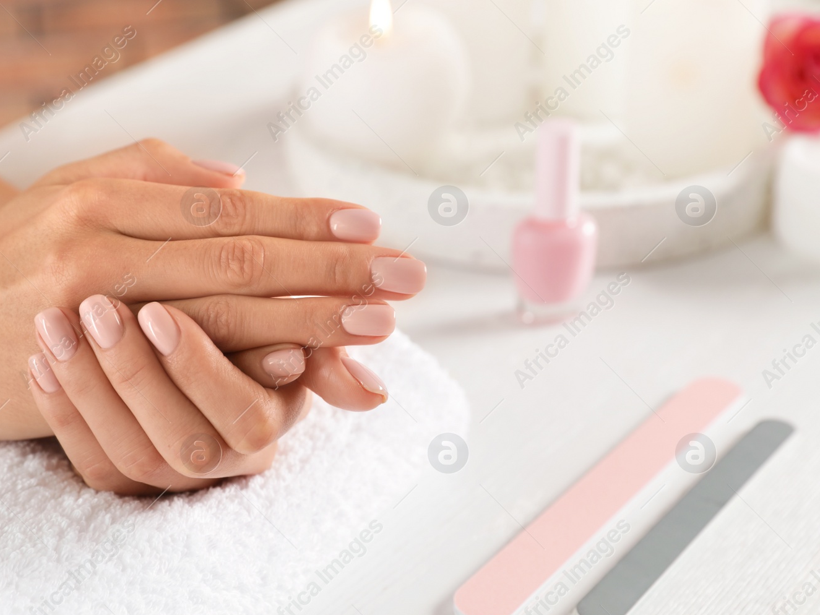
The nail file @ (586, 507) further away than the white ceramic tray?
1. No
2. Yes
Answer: 1
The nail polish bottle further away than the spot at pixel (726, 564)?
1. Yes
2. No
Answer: 1
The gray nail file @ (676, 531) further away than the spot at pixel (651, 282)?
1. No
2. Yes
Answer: 1
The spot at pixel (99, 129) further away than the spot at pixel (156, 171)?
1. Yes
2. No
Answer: 1
